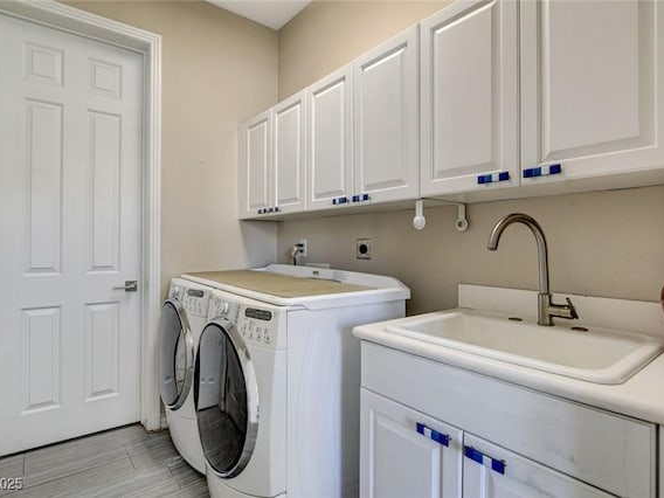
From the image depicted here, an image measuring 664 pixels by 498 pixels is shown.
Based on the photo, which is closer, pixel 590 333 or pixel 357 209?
pixel 590 333

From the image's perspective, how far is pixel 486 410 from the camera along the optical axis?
2.84 feet

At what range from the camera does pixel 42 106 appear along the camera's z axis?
6.72 ft

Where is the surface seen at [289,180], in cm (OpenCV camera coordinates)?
(-25, -41, 214)

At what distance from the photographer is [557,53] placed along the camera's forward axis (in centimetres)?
101

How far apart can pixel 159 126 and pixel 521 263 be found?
224 centimetres

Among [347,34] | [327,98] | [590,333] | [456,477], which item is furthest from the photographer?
[347,34]

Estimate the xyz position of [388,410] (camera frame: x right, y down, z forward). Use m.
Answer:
(0.18, 0.50, 1.12)

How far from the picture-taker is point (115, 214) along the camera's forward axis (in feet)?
7.49

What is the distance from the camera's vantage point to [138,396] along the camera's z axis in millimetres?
2334

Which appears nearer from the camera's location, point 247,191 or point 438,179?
point 438,179

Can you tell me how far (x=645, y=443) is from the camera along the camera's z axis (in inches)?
25.4

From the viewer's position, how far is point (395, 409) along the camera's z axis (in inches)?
43.1

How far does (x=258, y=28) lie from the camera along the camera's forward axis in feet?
9.12

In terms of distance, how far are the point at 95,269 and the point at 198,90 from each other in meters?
1.37

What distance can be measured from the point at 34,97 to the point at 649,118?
276cm

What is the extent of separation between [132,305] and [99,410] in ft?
2.15

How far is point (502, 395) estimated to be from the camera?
2.76 feet

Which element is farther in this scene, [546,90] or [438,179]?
[438,179]

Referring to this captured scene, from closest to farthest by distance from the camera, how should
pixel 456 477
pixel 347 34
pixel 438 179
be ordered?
pixel 456 477 < pixel 438 179 < pixel 347 34

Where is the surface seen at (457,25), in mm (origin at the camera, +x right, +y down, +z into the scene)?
(438, -780, 1255)

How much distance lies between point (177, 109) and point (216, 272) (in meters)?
1.13

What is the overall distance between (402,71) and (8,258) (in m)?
2.26
